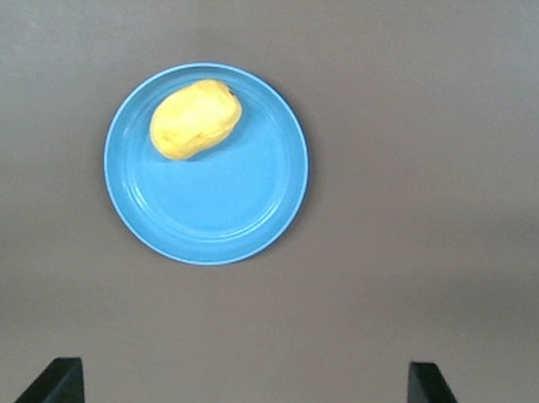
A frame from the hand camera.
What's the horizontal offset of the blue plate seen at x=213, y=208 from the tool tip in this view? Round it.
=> left: 6 centimetres
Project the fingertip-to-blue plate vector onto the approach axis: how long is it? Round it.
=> 40 centimetres
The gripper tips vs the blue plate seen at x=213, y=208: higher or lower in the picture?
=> lower
